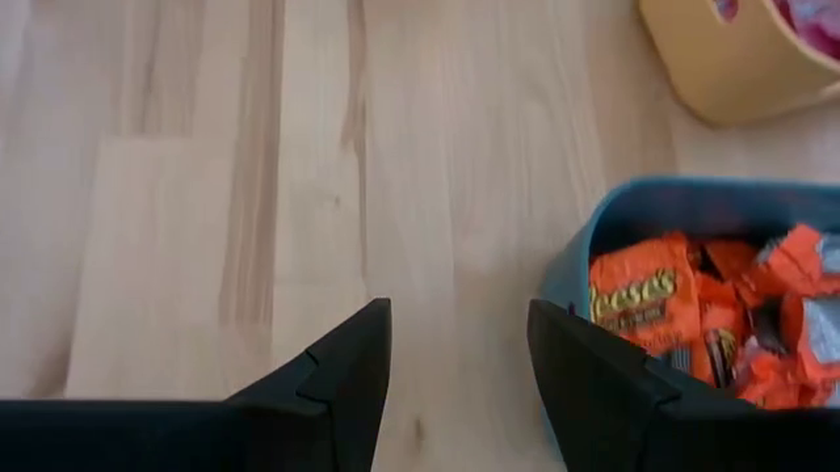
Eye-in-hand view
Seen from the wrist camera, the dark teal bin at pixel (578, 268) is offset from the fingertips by 4.7 centimetres right.
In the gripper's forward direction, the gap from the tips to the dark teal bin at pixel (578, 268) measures 4.8 centimetres.
